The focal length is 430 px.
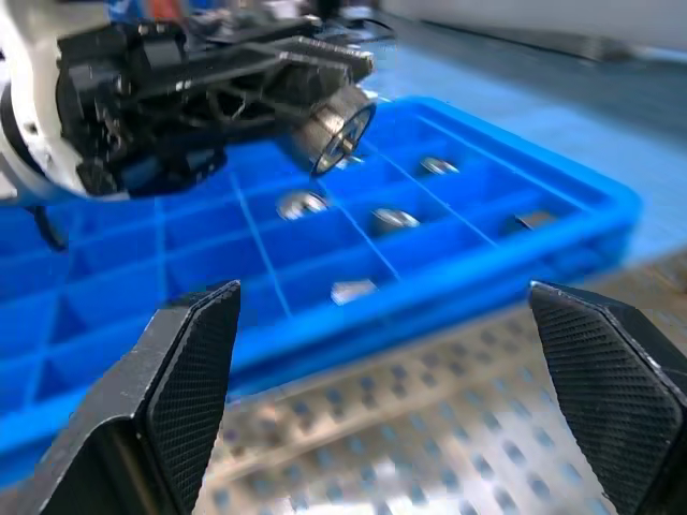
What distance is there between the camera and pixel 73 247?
25.6 centimetres

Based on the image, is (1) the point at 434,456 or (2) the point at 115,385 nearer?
(2) the point at 115,385

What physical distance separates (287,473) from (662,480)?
135 mm

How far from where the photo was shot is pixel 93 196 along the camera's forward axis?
156mm

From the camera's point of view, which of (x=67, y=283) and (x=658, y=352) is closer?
(x=658, y=352)

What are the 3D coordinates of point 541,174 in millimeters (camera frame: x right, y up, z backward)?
(115, 47, -234)

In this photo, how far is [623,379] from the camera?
70 millimetres

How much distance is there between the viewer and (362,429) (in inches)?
6.94

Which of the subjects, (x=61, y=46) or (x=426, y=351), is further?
(x=426, y=351)

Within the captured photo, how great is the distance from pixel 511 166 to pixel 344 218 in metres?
0.107

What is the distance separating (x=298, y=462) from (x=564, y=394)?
115 mm

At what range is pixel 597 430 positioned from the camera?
0.076 m

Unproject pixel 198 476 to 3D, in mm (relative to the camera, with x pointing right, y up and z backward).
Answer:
(-24, -38, -72)

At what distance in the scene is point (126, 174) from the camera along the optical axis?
151 mm

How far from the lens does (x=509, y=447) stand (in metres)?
0.166

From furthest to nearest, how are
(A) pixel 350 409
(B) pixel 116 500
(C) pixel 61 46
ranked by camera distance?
(A) pixel 350 409 → (C) pixel 61 46 → (B) pixel 116 500

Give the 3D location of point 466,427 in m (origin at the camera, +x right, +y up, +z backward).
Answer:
(0.054, -0.071, -0.174)

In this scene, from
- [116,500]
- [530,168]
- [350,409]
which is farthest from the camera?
[530,168]

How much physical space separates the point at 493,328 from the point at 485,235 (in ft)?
0.199

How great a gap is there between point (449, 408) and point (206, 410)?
13.2 centimetres

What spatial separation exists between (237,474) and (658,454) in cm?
14.8

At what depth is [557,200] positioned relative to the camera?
222 millimetres

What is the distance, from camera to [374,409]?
0.597 ft
